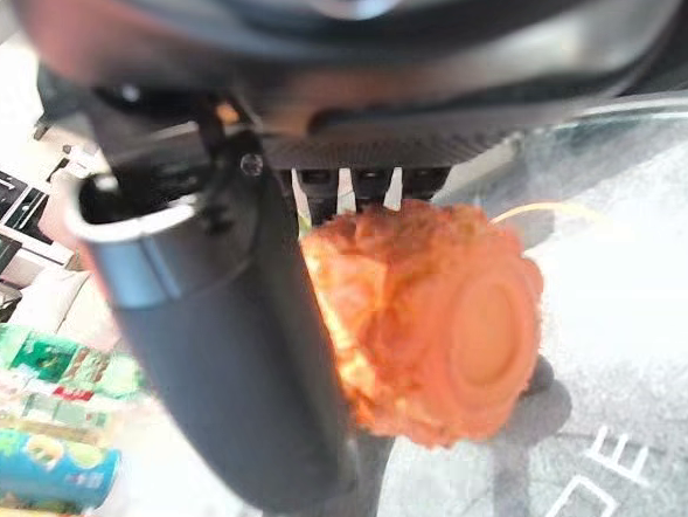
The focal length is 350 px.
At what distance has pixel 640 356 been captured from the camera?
0.146m

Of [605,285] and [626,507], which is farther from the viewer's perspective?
[605,285]

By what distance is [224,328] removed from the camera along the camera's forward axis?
0.209 ft

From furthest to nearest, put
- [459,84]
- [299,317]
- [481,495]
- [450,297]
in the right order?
1. [481,495]
2. [450,297]
3. [299,317]
4. [459,84]

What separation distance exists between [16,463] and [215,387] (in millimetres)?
455

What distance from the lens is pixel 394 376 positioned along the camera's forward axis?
10.2cm

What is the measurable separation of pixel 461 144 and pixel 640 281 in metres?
0.146

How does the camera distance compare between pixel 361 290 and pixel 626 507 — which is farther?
pixel 626 507

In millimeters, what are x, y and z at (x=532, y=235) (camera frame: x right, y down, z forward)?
(109, -13, 209)

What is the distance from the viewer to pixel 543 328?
179mm

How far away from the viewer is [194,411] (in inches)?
2.77

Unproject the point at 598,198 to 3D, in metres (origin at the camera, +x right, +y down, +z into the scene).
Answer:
(0.134, -0.032, 0.190)

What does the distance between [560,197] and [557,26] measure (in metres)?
0.189

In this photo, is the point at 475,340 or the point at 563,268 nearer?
the point at 475,340

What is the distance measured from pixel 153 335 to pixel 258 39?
0.166 ft

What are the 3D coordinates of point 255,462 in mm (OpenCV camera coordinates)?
(-20, 46, 78)

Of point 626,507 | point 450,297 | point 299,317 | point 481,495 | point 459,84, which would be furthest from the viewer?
point 481,495

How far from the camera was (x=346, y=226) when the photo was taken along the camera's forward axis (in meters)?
0.118

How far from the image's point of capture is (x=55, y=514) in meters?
0.345

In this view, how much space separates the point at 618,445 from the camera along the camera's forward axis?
13.9 centimetres

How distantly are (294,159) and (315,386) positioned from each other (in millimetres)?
51

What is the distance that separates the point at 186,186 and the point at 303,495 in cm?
7.7

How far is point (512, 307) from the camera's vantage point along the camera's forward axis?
118 millimetres
